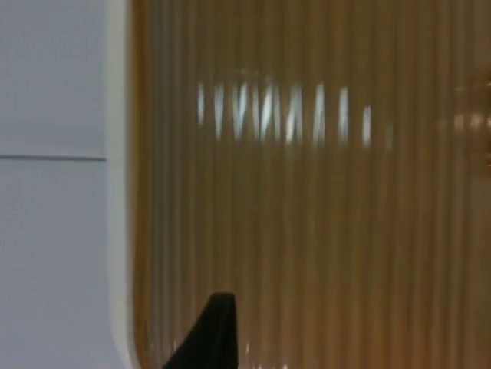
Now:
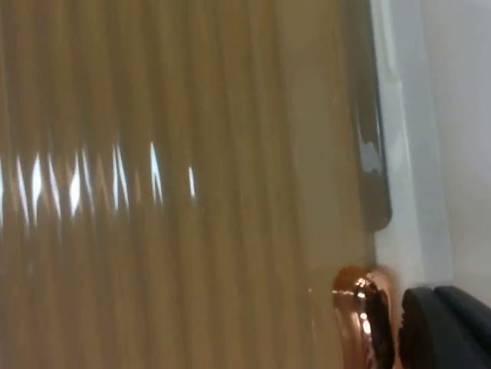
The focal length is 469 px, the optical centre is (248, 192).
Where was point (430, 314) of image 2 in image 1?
on the gripper
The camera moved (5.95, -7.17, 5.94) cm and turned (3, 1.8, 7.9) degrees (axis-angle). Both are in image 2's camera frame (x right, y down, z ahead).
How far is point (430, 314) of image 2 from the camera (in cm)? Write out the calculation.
Same point in image 1: it moves with the camera, so can't triangulate
Depth ≈ 12.2 cm
